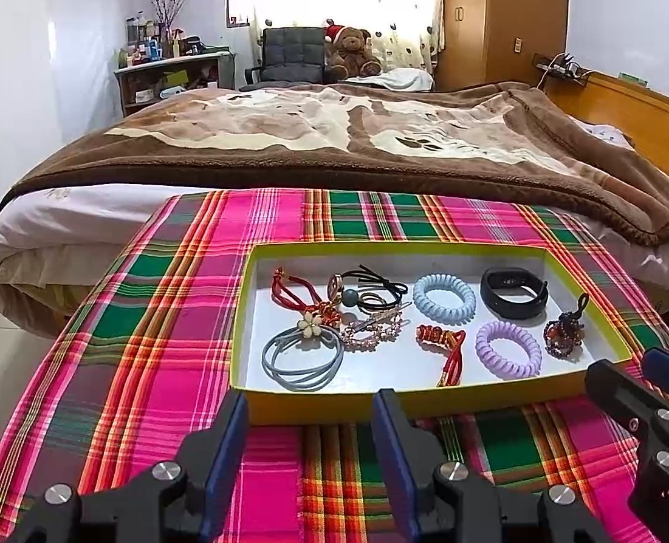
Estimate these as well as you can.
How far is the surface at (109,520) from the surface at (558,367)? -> Looks like 28.7 cm.
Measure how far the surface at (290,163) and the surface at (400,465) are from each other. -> approx 56.7 cm
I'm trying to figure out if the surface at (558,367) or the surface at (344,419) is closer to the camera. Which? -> The surface at (344,419), by the look of it.
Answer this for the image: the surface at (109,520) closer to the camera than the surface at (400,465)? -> Yes.
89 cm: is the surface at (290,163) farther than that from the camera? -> No.
